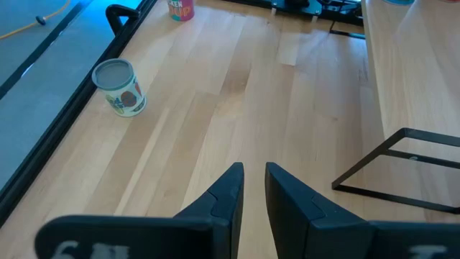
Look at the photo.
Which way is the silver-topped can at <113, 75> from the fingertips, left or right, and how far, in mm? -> 207 mm to the left to line up with the silver-topped can at <113, 75>.
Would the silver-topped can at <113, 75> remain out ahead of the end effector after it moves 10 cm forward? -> yes
